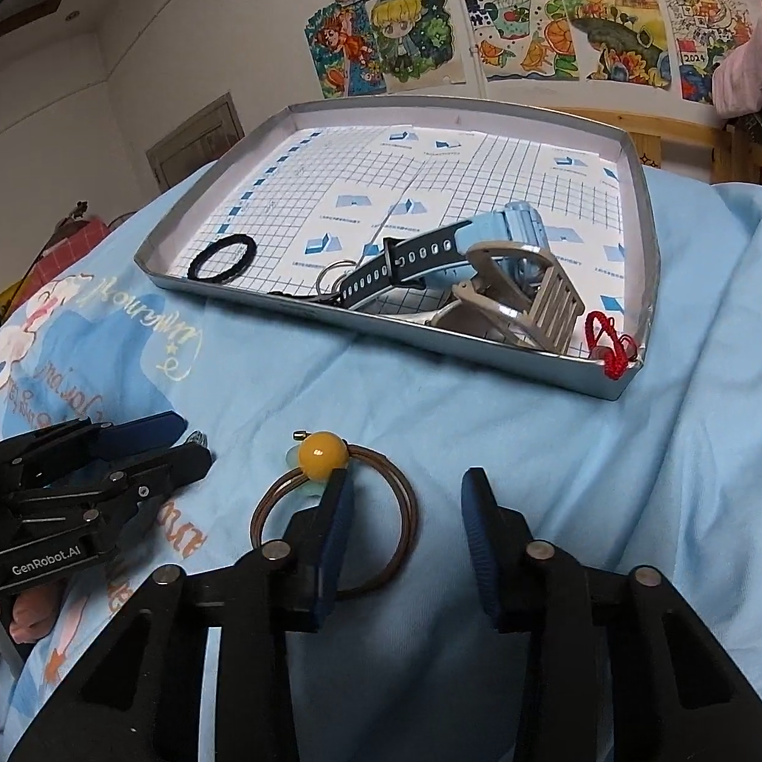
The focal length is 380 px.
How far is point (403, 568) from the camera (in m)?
0.107
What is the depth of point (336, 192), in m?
0.258
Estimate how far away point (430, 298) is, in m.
0.175
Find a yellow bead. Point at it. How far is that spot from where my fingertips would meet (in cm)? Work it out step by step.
Where the fingertips would meet: pixel (405, 489), depth ≈ 12.9 cm
Yellow bead: pixel (324, 454), depth ≈ 12.3 cm
Ahead = object depth − fingertip depth = 12.3 − 12.9 = -0.6 cm
Right of the fingertips ≈ -2.7 cm
Down from the fingertips ≈ -1.3 cm
Total distance = √(ahead² + right² + down²) = √((-0.6)² + (-2.7)² + (-1.3)²) = 3.1 cm
